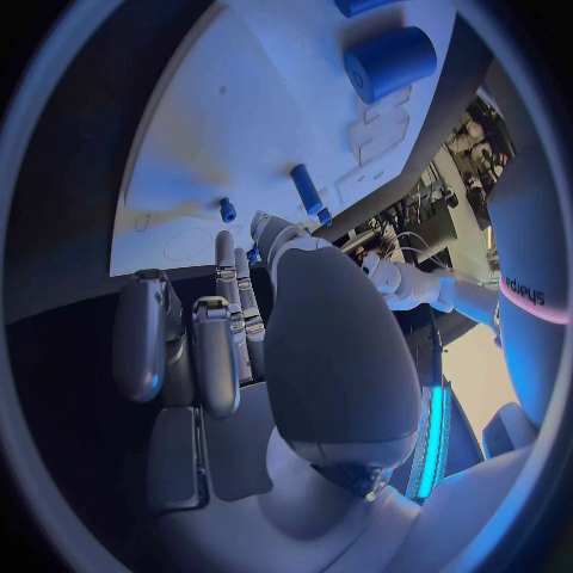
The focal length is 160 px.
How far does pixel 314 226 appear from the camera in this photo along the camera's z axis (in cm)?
33.2

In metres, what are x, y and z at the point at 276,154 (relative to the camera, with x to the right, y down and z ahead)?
(-0.005, -0.094, 0.124)

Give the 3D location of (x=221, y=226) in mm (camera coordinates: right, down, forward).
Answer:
(-74, -59, 183)

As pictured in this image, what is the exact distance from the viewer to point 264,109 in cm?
8.1

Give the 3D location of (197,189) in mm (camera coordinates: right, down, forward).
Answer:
(-71, -66, 115)

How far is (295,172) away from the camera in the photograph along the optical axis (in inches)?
5.42

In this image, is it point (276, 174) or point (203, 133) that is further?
point (276, 174)

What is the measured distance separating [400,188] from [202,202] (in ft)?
1.92

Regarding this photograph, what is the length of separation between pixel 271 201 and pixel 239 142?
0.301 feet

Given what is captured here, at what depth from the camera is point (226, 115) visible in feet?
0.24

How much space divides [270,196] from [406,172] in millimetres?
398

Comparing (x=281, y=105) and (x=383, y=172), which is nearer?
(x=281, y=105)

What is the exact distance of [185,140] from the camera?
74 millimetres

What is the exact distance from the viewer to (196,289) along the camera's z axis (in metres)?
0.32

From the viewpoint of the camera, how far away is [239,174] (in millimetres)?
125

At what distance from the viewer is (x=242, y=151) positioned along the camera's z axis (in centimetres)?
10.5

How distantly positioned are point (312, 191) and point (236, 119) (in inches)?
3.07

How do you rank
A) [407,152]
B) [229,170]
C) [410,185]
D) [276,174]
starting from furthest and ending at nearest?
[410,185] → [407,152] → [276,174] → [229,170]

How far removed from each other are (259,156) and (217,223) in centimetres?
8.5

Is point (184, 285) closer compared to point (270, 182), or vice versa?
point (270, 182)

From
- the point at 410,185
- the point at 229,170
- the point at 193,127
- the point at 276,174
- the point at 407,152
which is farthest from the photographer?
the point at 410,185

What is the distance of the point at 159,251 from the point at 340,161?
0.24 meters

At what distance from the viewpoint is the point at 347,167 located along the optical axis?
0.19 metres
